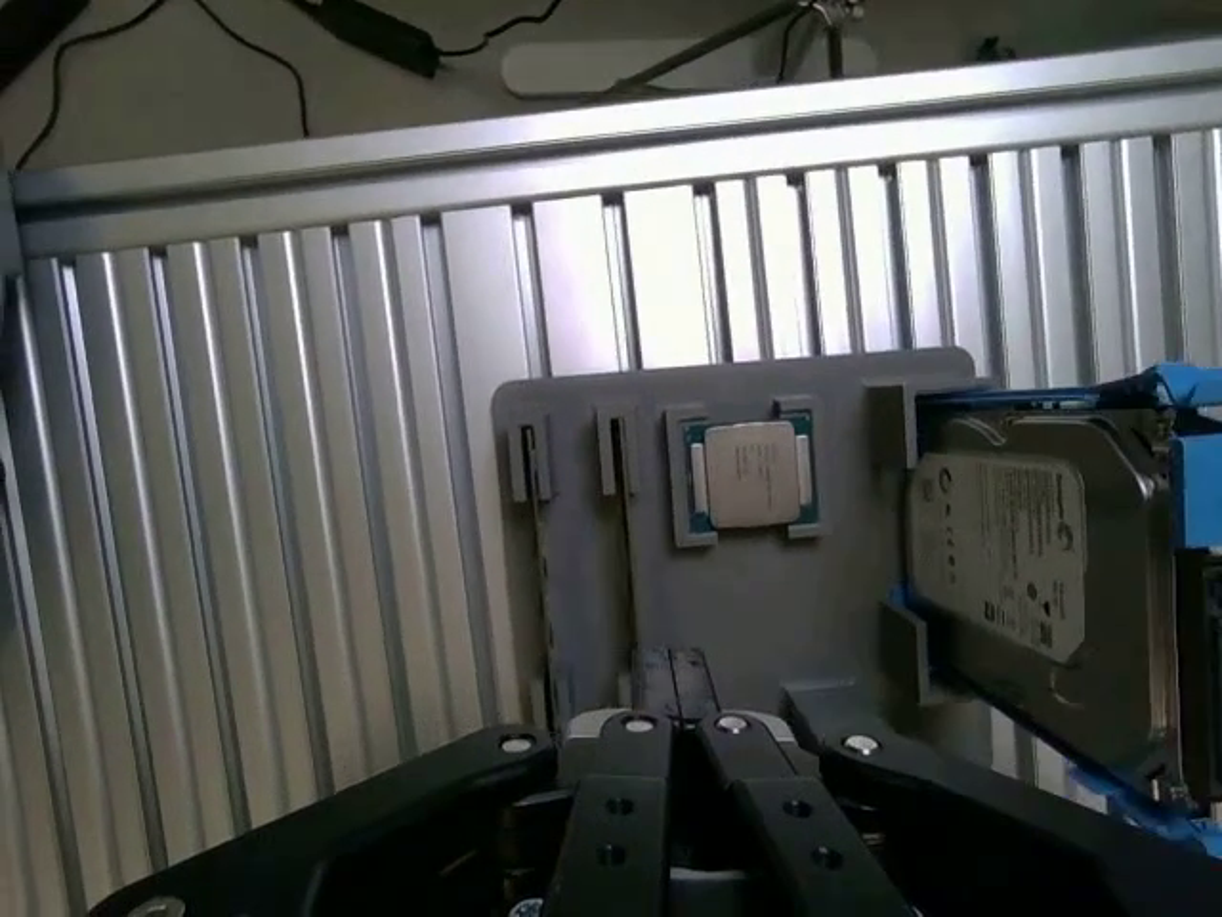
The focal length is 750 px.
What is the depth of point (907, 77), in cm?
32.1
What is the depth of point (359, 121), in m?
1.173
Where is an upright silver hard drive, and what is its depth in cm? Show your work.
Position in the image: (1039, 575)
Endpoints: (1034, 411), (1049, 735)
Span in the image = sqrt((1049 - 1034)^2 + (735 - 411)^2) = 324 px
Actual span ≈ 9.8 cm
Distance = focal length * actual span / span in the image = 750 * 9.8 / 324 = 22.7 cm
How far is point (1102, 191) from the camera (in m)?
0.328
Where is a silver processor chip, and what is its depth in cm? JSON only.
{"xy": [749, 472], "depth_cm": 30.9}
